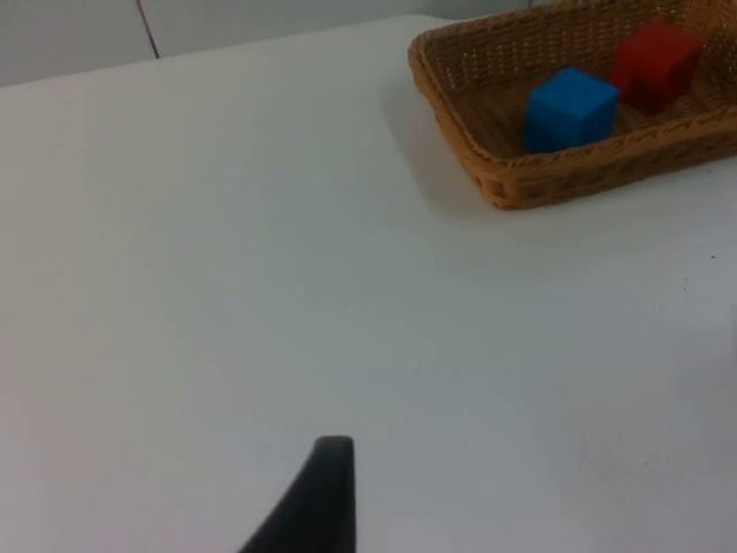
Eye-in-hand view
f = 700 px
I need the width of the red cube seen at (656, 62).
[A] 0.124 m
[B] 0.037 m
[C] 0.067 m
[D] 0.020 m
C
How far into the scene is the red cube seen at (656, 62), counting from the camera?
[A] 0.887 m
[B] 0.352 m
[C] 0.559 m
C
